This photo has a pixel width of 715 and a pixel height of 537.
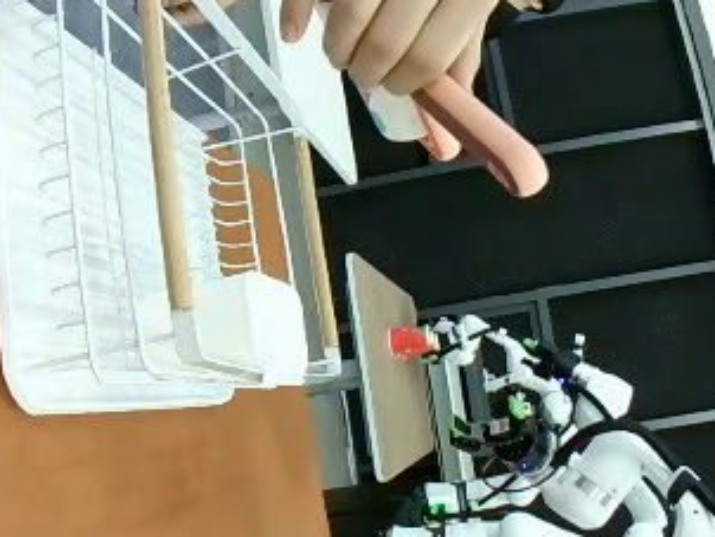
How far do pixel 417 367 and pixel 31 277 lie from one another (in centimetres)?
246.8

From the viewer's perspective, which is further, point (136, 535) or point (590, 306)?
point (590, 306)

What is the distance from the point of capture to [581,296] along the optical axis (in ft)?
15.67

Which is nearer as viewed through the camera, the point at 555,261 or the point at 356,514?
the point at 356,514

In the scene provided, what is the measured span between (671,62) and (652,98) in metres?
0.24

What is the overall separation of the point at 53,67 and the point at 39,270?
0.591 feet

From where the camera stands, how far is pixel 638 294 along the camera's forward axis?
467.9 centimetres

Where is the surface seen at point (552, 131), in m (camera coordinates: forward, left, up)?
(4.845, -1.122, 0.802)

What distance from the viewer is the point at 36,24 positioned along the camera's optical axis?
638 mm

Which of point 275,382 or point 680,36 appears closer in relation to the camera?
point 275,382

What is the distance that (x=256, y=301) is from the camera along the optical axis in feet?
2.01

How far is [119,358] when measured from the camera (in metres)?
0.68

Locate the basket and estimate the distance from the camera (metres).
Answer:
(107, 216), 0.704 metres

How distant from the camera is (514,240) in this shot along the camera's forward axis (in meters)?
4.91

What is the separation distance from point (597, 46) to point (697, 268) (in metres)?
1.40

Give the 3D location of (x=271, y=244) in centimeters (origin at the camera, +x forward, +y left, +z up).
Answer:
(122.8, 12.3, 3.5)

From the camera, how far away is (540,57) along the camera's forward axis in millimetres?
4873

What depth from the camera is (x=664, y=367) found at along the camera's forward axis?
4.62 meters
